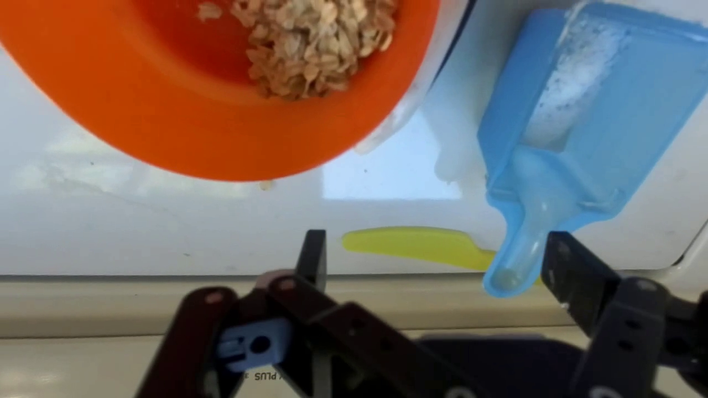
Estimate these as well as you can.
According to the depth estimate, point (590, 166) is 0.182 m from the camera.
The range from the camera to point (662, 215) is 0.240 m.
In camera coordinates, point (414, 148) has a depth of 0.197 m.
